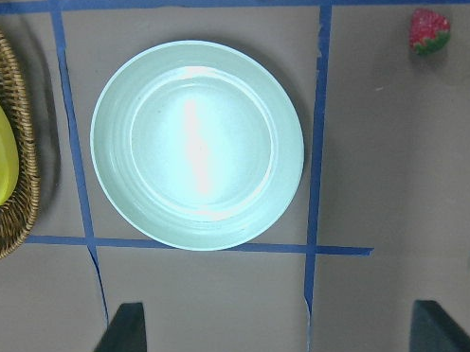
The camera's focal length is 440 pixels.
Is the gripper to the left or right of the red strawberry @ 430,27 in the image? Left.
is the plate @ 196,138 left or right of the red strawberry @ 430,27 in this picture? Left.
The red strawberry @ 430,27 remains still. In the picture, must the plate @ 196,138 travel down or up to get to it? Up.
